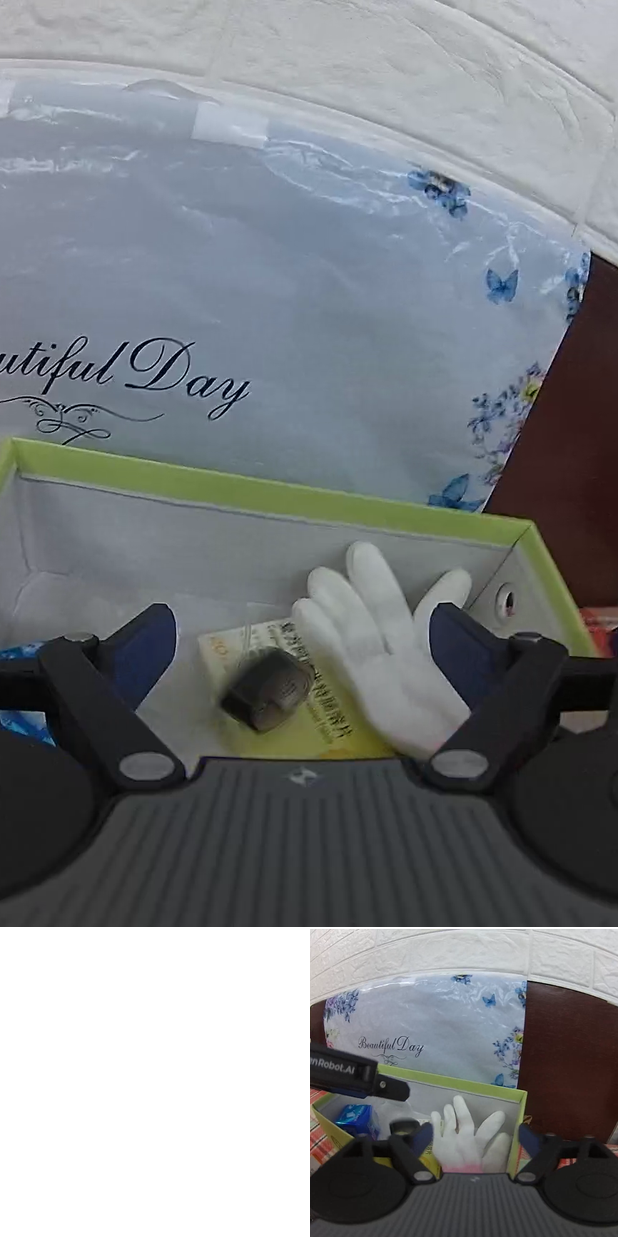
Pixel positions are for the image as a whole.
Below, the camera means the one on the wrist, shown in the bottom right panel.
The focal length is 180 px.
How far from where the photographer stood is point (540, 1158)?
6.6cm

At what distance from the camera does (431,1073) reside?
29.3 cm

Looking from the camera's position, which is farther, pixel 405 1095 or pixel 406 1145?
pixel 405 1095

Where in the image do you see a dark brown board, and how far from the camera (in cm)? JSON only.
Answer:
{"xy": [581, 1071], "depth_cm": 21.6}

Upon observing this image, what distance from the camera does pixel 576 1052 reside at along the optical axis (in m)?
0.209

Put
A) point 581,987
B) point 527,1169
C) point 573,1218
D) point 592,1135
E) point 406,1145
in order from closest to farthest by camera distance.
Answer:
1. point 573,1218
2. point 527,1169
3. point 406,1145
4. point 581,987
5. point 592,1135

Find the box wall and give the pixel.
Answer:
(518, 1118)

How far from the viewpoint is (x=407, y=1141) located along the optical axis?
0.088 m

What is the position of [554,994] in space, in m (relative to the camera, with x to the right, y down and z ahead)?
(0.118, -0.118, 0.190)

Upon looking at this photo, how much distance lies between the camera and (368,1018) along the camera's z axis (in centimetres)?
29.2

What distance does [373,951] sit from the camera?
25.3cm

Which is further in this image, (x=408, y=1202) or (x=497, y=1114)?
(x=497, y=1114)

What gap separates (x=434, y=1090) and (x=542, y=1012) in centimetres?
19.9

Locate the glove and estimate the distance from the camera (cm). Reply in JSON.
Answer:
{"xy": [465, 1138], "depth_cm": 23.1}

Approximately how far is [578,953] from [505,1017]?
0.531 ft

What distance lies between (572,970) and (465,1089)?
0.243 meters

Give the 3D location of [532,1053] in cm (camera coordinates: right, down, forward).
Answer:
(9.5, -4.1, 23.3)

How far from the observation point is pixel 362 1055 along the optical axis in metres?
0.336

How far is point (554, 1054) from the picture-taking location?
0.222 meters

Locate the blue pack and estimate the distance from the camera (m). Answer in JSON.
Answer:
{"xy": [358, 1118], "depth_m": 0.220}

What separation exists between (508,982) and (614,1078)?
0.216 metres
